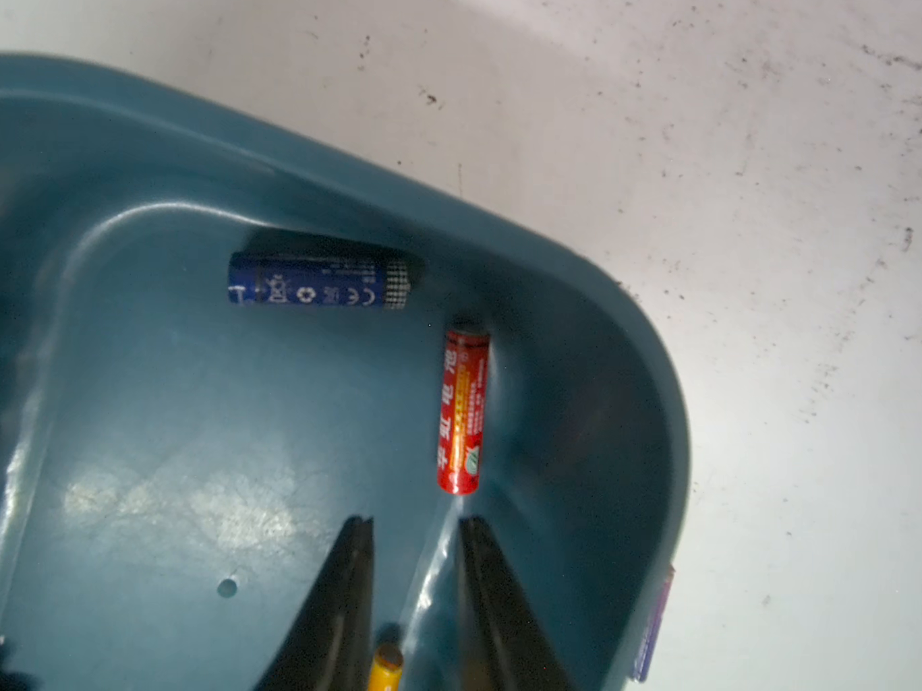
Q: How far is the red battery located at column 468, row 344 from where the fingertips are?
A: About 0.057 meters from the red battery located at column 468, row 344.
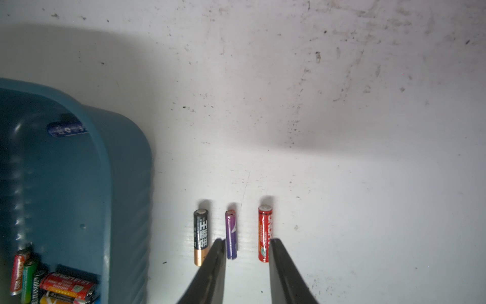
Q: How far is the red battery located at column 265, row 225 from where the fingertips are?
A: About 0.065 meters from the red battery located at column 265, row 225.
